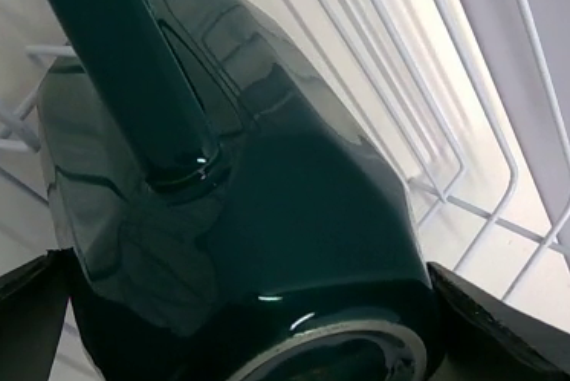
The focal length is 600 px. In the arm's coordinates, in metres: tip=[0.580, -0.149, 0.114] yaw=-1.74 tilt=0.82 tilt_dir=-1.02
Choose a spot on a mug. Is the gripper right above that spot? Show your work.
Mug: at (219, 210)
Going straight down, the gripper lands at: (238, 270)
Error right in the picture ≈ -0.027 m
Error up in the picture ≈ 0.033 m
Picture right, in the arm's axes = (cos(yaw), sin(yaw)) = (cos(-1.74), sin(-1.74)) = (-0.168, -0.986)
Picture up, in the arm's axes = (-sin(yaw), cos(yaw)) = (0.986, -0.168)
Move = error right × picture right + error up × picture up = -0.027 × (-0.168, -0.986) + 0.033 × (0.986, -0.168) = (0.037, 0.021) m
Target = tip + move = (0.580, -0.149) + (0.037, 0.021) = (0.617, -0.128) m
Distance to move = √(0.037² + 0.021²) = 0.043 m
Lined up (within 0.02 m)? 0.043 ≥ 0.02, so no
